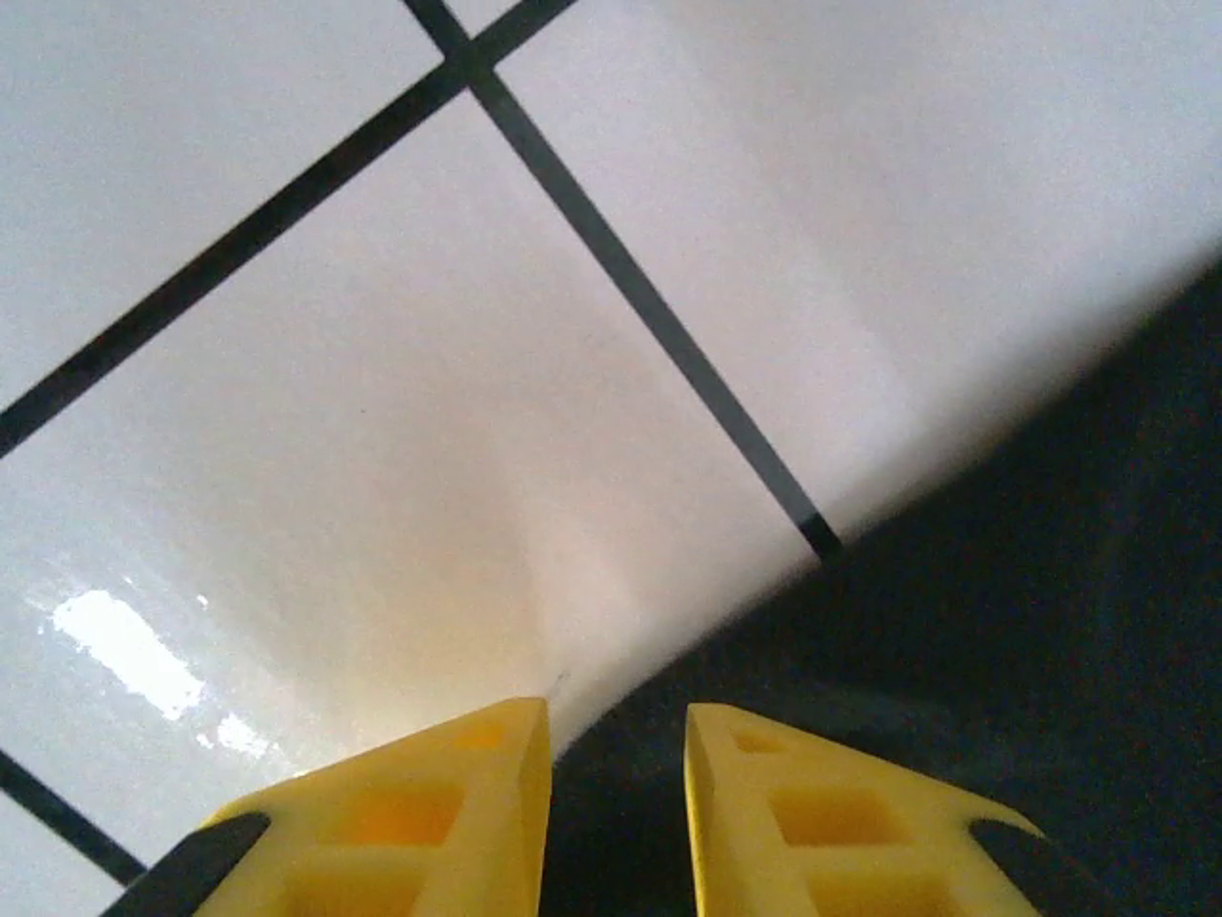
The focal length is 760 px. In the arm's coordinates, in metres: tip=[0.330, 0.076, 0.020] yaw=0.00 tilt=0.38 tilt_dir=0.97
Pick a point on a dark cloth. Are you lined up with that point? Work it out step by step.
Dark cloth: at (1016, 640)
Going straight down, the gripper lands at: (596, 690)
Offset right in the picture ≈ 0.063 m
Offset up in the picture ≈ 0.004 m
Picture right, in the arm's axes = (cos(yaw), sin(yaw)) = (cos(0.00), sin(0.00)) = (1.000, 0.000)
Picture up, in the arm's axes = (-sin(yaw), cos(yaw)) = (0.000, 1.000)
Move = offset right * picture right + offset up * picture up = 0.063 * (1.000, 0.000) + 0.004 * (0.000, 1.000) = (0.063, 0.004) m
Goal = tip + move = (0.330, 0.076) + (0.063, 0.004) = (0.393, 0.080) m
Length of the move = sqrt(0.063^2 + 0.004^2) = 0.063 m
Lined up (within 0.02 m)? 0.063 >= 0.02, so no
